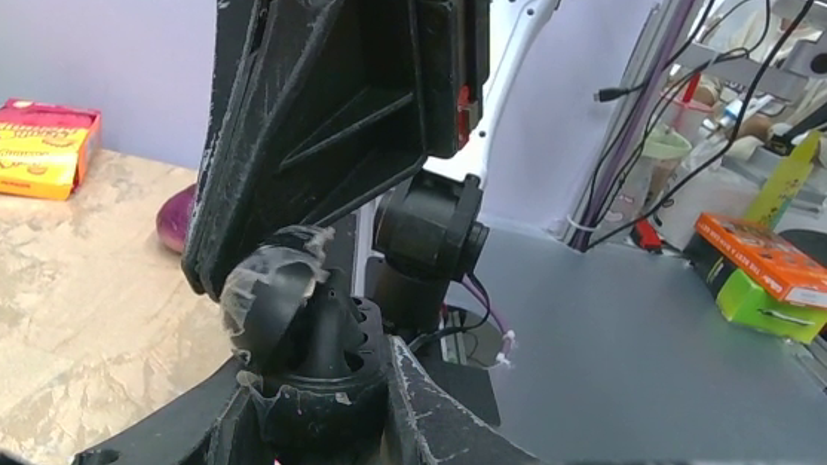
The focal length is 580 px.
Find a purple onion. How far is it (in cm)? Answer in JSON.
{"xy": [175, 213], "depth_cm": 53.9}
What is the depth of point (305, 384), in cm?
10.1
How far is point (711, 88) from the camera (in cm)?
78.8
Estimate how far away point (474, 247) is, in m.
0.449
